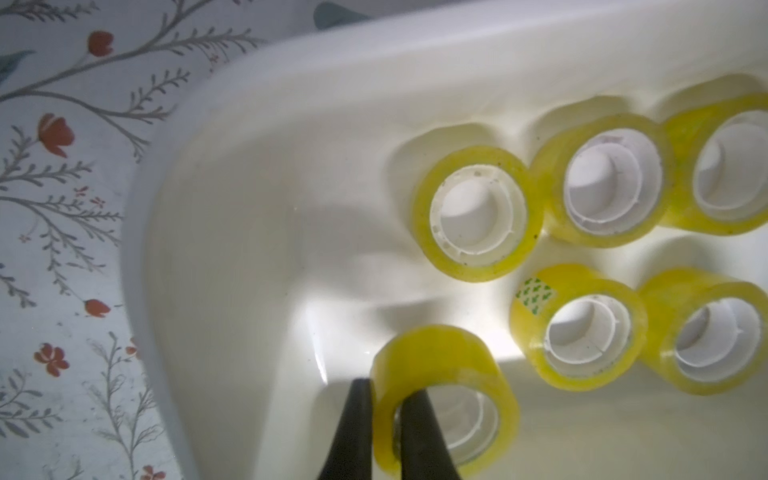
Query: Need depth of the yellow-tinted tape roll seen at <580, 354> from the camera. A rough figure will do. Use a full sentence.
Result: Looking through the camera, the yellow-tinted tape roll seen at <580, 354> is about 12 centimeters away.
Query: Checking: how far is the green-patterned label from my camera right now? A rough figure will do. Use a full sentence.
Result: By my estimate, the green-patterned label is 12 centimeters from the camera.
